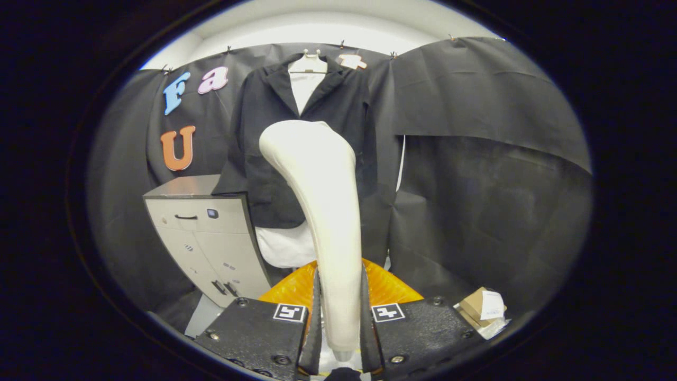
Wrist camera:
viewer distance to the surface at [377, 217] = 113.3 centimetres
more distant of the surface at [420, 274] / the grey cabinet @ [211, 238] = the surface at [420, 274]
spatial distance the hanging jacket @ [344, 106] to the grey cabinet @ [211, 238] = 68.6 centimetres
